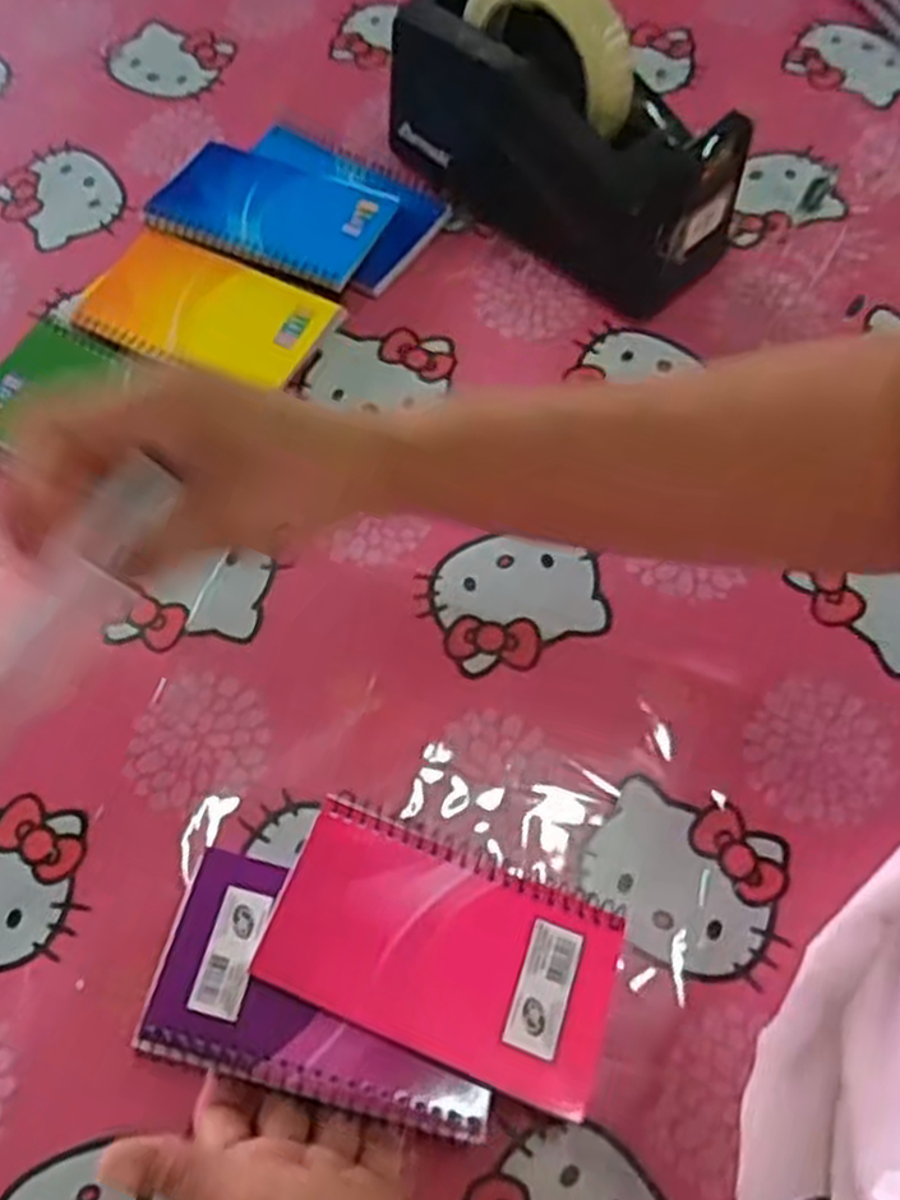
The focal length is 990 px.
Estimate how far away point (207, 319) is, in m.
0.546
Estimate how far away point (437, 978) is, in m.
0.389
